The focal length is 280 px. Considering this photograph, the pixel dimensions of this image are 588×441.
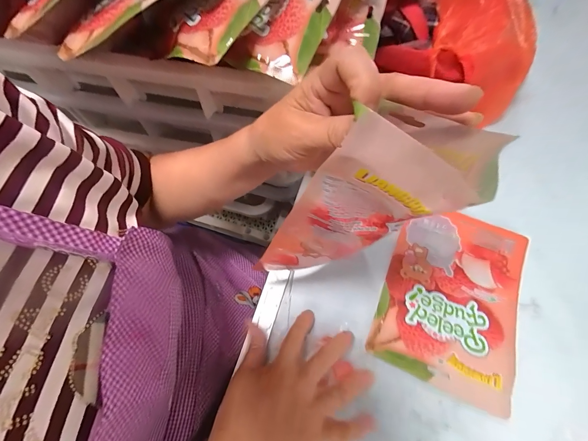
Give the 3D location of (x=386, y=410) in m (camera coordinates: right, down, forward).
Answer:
(0.096, 0.197, 0.287)

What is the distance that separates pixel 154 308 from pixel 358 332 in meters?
0.214

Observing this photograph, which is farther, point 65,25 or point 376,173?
point 65,25

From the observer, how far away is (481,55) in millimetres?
437

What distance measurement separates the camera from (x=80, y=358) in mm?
176

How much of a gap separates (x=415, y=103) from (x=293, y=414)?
0.256 metres

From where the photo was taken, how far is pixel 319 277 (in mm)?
345

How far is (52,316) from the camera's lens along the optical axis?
17.3 centimetres

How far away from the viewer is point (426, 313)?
0.327 metres

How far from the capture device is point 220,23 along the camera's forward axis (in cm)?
23.8

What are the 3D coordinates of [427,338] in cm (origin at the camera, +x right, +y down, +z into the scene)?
(15.1, 13.4, 31.2)

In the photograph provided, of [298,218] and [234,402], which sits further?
[234,402]

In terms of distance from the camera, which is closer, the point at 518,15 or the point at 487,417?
the point at 487,417

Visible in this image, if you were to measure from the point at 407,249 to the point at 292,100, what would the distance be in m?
0.258

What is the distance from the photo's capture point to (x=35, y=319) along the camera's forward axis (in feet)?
0.547

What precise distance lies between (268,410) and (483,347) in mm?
248

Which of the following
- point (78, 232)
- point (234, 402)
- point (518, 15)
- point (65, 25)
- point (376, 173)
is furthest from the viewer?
point (518, 15)

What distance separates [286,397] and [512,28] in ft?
1.947

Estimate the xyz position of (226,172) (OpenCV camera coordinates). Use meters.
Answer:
(-0.068, -0.048, 0.280)

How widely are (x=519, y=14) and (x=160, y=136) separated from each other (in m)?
0.573

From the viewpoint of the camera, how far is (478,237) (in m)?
0.368

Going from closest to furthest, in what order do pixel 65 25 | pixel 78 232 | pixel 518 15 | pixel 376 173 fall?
pixel 376 173 < pixel 78 232 < pixel 65 25 < pixel 518 15

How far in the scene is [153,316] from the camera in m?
0.217
